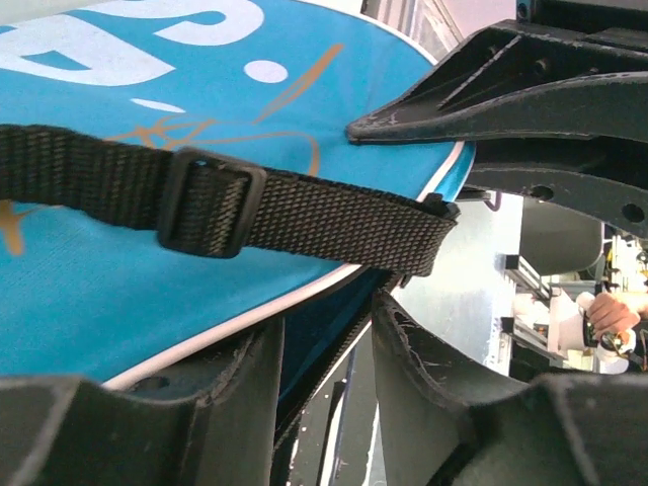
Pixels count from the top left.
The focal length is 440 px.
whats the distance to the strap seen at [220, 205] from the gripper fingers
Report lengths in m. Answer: 0.064
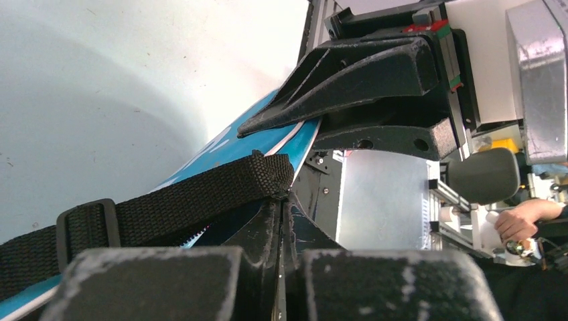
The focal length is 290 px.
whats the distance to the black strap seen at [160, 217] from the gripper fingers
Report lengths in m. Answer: 0.060
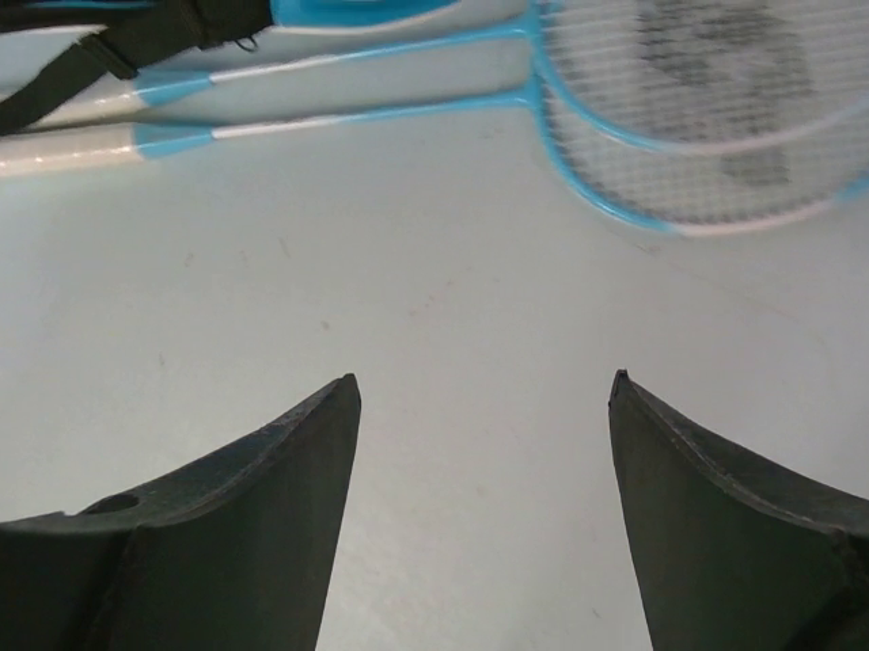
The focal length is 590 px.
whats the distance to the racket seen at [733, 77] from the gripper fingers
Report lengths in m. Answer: 0.309
